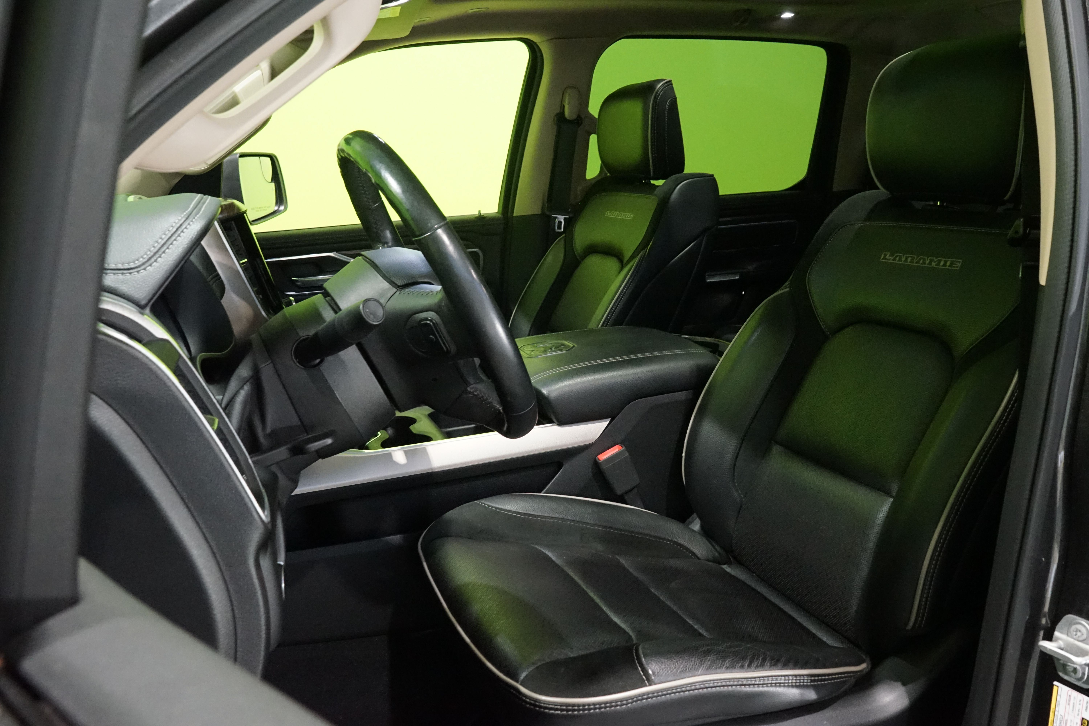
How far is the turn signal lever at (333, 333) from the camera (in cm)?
80.7
